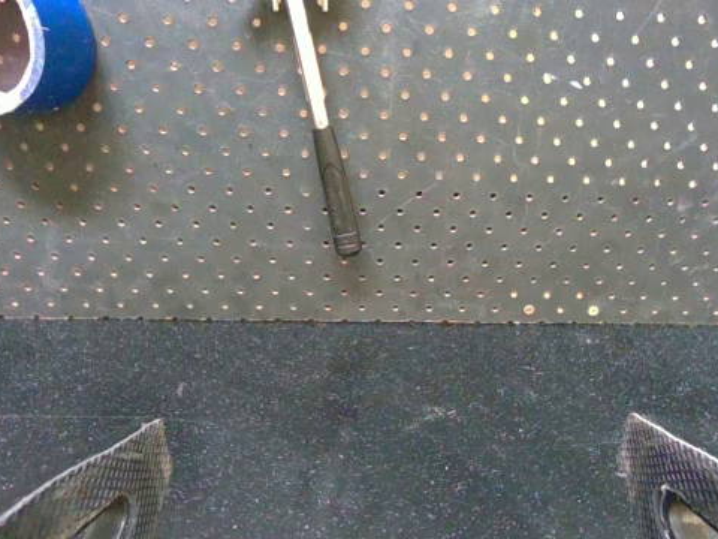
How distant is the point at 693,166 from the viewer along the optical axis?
1.047 feet

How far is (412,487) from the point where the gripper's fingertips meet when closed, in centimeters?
18.0

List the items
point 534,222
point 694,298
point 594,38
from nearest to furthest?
1. point 594,38
2. point 534,222
3. point 694,298

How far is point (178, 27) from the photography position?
0.972 feet

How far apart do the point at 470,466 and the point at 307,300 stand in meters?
0.17

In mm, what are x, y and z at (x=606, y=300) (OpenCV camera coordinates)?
(192, 24, 366)

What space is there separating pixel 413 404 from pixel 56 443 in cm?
20.7

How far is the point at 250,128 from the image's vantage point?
32.0 centimetres

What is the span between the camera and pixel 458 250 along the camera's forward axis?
0.35 meters

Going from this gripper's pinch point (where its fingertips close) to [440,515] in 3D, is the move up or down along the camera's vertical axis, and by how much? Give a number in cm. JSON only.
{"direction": "down", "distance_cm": 9.2}

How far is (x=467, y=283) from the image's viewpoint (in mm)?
364

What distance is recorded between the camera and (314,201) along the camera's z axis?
1.117ft

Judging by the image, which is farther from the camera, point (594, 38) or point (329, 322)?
point (329, 322)

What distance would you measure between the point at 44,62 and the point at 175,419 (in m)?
0.21

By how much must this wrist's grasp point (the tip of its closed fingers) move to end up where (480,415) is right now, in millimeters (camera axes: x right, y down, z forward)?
(68, 59, 199)

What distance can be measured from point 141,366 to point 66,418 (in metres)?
0.05

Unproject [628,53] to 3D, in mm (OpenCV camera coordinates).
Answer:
(167, -134, 290)

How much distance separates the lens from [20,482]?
0.871 feet

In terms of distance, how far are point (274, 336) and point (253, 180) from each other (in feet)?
0.37

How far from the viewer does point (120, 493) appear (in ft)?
0.27

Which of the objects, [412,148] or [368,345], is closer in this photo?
[412,148]

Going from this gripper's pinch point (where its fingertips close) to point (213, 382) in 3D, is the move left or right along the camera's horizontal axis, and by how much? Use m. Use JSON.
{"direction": "left", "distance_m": 0.102}

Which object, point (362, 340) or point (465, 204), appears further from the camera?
point (362, 340)

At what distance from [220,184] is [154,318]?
123mm

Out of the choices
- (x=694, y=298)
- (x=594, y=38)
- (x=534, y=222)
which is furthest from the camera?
(x=694, y=298)

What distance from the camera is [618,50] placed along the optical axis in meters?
0.29

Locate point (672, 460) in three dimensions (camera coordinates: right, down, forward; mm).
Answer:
(53, 32, 78)
